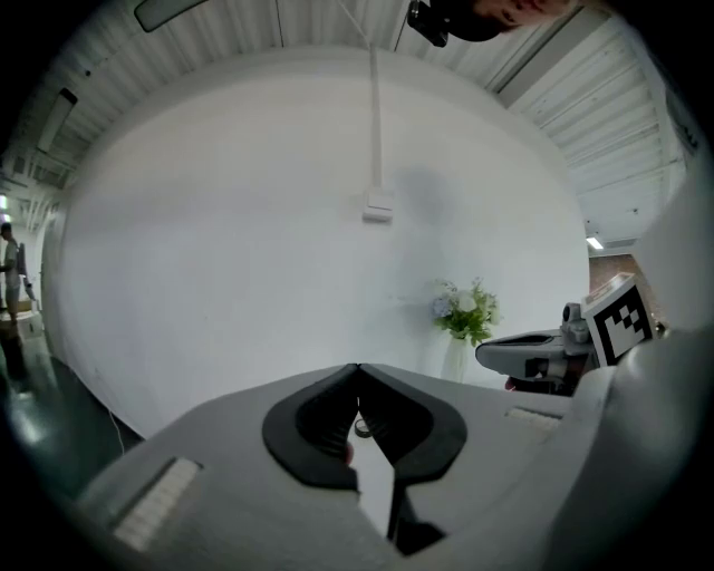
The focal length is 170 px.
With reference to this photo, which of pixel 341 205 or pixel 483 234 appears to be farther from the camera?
pixel 483 234

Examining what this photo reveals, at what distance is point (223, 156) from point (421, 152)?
700 mm

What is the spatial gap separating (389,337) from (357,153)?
1.925 ft

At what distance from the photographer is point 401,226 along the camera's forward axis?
47.7 centimetres

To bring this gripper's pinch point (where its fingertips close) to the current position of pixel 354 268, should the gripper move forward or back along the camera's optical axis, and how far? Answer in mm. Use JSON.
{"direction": "forward", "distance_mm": 350}

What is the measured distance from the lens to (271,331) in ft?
1.419

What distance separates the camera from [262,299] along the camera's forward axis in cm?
43.1

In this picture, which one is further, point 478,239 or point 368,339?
point 478,239

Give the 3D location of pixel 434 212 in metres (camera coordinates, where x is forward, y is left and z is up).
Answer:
(0.491, -0.255, 0.233)

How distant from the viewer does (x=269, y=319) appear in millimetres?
432

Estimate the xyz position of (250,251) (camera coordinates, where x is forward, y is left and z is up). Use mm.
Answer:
(426, 299, 93)

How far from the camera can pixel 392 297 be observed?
0.473 m

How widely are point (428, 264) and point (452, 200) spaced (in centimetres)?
25.9

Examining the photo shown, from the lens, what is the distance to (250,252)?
1.399ft

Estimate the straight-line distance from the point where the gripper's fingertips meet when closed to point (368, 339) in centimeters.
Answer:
37.1

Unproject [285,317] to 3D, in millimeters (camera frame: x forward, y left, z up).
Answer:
(437, 195, -91)

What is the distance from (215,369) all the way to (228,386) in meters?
0.067

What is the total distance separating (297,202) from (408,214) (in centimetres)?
33.4

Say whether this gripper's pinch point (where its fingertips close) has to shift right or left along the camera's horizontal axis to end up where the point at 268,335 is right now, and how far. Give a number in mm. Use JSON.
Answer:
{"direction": "left", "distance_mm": 255}

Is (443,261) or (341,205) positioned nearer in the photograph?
(341,205)

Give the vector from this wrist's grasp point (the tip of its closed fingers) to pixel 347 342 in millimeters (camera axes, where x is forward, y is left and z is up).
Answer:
(347, 31, -113)

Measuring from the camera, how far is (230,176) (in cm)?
41.4

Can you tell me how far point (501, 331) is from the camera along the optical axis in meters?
0.525

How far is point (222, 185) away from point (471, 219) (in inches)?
33.59

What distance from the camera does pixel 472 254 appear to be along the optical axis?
50.7cm
